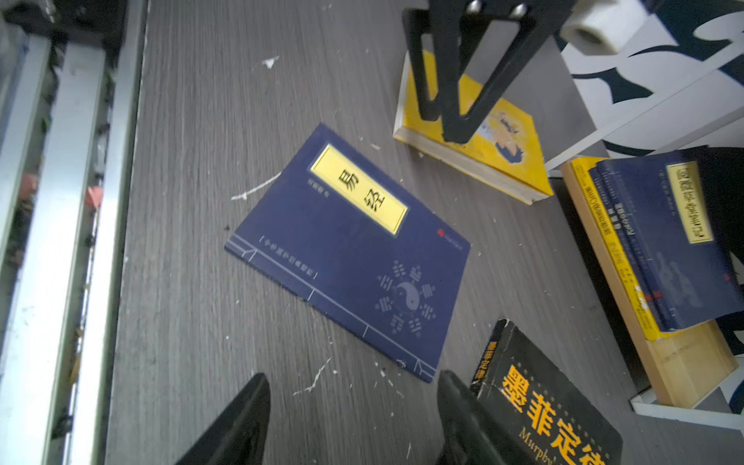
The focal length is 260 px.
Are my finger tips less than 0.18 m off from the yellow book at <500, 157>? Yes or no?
No

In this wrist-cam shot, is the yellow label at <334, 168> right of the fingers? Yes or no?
No

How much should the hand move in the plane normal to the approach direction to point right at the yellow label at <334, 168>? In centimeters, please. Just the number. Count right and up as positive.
-2, 3

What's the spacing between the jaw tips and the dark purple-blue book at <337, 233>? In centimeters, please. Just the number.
13

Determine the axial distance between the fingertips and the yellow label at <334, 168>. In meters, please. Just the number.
0.17

